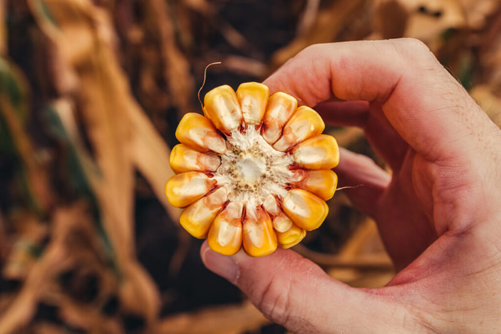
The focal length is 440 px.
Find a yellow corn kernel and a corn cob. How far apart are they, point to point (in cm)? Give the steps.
Yellow corn kernel: at (277, 115), depth ≈ 12.3 cm
Corn cob: at (252, 170), depth ≈ 12.4 cm
Offset across the image ≈ 1.7 cm
Depth offset = 12.4 − 12.3 = 0.1 cm
Total distance = √(offset across the image² + depth offset²) = √(1.7² + 0.1²) = 1.7 cm
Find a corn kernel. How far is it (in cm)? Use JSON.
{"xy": [227, 230], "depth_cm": 11.8}
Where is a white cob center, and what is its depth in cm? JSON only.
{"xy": [252, 168], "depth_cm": 12.4}
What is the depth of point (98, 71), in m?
0.161
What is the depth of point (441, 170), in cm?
13.0
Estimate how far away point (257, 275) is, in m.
0.132
